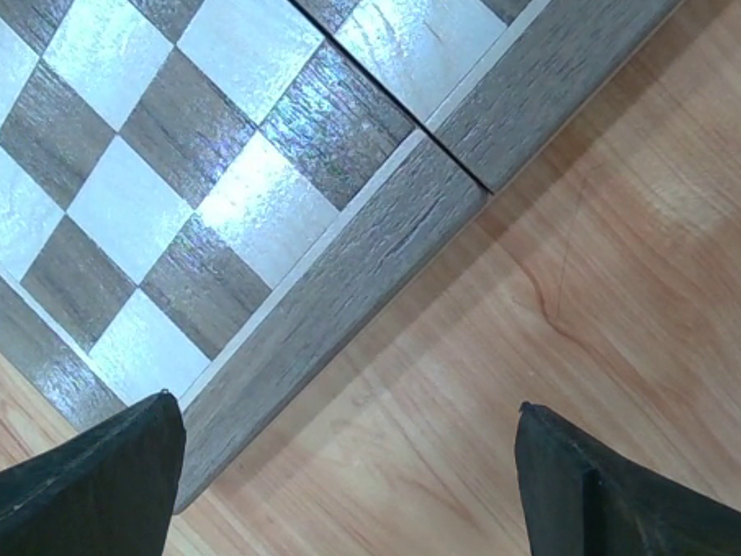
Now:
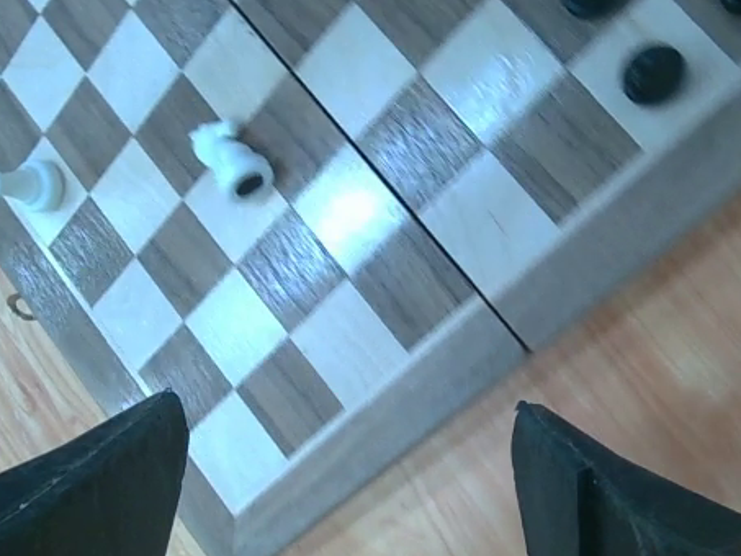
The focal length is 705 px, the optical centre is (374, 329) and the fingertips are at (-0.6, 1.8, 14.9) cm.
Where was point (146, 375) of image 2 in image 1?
[31, 286]
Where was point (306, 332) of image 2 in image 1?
[215, 204]
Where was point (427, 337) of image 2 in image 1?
[363, 189]
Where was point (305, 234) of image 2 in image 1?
[197, 80]
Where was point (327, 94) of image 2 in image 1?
out of view
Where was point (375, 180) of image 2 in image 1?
[279, 0]
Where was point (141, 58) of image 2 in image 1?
out of view
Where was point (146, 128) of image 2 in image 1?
out of view
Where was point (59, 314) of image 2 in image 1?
out of view
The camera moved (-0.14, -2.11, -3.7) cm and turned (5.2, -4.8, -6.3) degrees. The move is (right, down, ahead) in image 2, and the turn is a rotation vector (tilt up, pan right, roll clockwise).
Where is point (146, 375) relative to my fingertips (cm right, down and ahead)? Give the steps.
In image 1: (31, 286)
Lens distortion: small
Without the rotation = (31, 286) rotated by (-5.2, 4.8, 6.3) degrees = (105, 318)
Disparity in y = 318 - 375 = -57 px
Pixels from centre = 318 - 329 = -11 px
Depth = (focal length * move down - pixels from centre * move ahead) / disparity = (705 * (-2.11) - (-11) * (-3.7)) / (-57) = (-1487.55 - 40.7) / (-57) = -1528.25 / (-57) = 26.8 cm
Right of the camera = (x - centre x) * depth / focal length = (146 - 374) * 26.8 / 705 = -8.7 cm
Down from the camera = (y - centre y) * depth / focal length = (375 - 329) * 26.8 / 705 = 1.7 cm
From the fingertips = (right, down, depth) - fingertips = (-8.7, 1.7, 26.8) - (-0.6, 1.8, 14.9) = (-8.1, -0.1, 11.9) cm
Between the fingers? no
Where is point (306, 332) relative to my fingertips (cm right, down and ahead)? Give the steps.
In image 1: (215, 204)
Lens distortion: small
Without the rotation = (215, 204) rotated by (-5.2, 4.8, 6.3) degrees = (288, 257)
Disparity in y = 257 - 332 = -75 px
Pixels from centre = 257 - 329 = -72 px
Depth = (focal length * move down - pixels from centre * move ahead) / disparity = (705 * (-2.11) - (-72) * (-3.7)) / (-75) = (-1487.55 - 266.4) / (-75) = -1753.95 / (-75) = 23.4 cm
Right of the camera = (x - centre x) * depth / focal length = (306 - 374) * 23.4 / 705 = -2.3 cm
Down from the camera = (y - centre y) * depth / focal length = (332 - 329) * 23.4 / 705 = 0.1 cm
From the fingertips = (right, down, depth) - fingertips = (-2.3, 0.1, 23.4) - (-0.6, 1.8, 14.9) = (-1.7, -1.7, 8.5) cm
Between the fingers? no
